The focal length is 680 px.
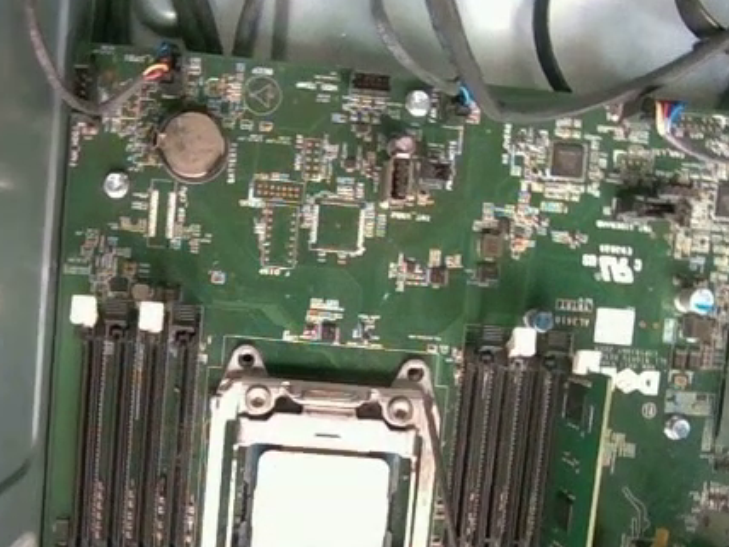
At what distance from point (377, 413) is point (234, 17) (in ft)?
0.48

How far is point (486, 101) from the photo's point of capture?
8.22 inches

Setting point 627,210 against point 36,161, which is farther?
point 627,210

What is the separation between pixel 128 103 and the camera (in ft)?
0.72

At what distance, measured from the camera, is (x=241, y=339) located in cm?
22.2

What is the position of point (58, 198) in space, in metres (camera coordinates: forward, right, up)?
(0.213, -0.099, 0.025)

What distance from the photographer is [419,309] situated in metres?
0.23

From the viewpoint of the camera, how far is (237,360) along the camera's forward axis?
0.22 m

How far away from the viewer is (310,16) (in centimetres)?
24.1

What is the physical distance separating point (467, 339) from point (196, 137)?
11.1cm

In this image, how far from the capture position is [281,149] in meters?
0.22

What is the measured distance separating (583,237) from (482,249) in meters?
0.04

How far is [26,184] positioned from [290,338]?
0.09m

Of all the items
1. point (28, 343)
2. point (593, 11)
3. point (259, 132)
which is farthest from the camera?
point (593, 11)

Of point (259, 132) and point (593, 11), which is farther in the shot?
point (593, 11)

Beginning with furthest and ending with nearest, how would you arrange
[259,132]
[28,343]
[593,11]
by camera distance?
[593,11] → [259,132] → [28,343]

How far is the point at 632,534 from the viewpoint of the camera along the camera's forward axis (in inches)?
9.42

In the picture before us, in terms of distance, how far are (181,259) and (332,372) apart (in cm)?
6.3

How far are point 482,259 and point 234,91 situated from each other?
0.327ft

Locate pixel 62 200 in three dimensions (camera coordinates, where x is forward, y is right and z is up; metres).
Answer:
(0.216, -0.099, 0.024)

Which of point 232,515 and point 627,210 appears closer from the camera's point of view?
point 232,515

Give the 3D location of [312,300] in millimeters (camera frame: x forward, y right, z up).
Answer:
(225, -18, -9)

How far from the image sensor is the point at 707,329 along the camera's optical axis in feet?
0.79
